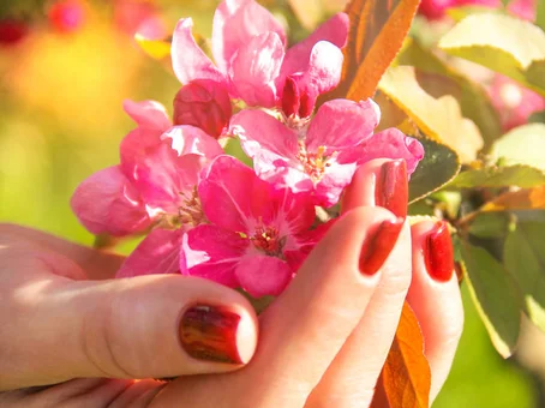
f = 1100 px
[request] How long would a straight line from the green leaf located at (521, 58) to the pink blossom located at (319, 147) be?
[reply] 7.7 centimeters
[request] distance from the pink petal located at (385, 149) to the orange leaf located at (407, 390)?
[reply] 5.1 centimeters
[request] Which one is less deep in the scene, the pink blossom located at (319, 147) or the green leaf located at (521, 58)?
[reply] the pink blossom
[request] Camera distance of the pink petal located at (385, 149)?
[reply] 22.0 centimeters
[request] Which is at a greater distance from the camera, pixel (319, 347) or pixel (537, 183)?
[reply] pixel (537, 183)
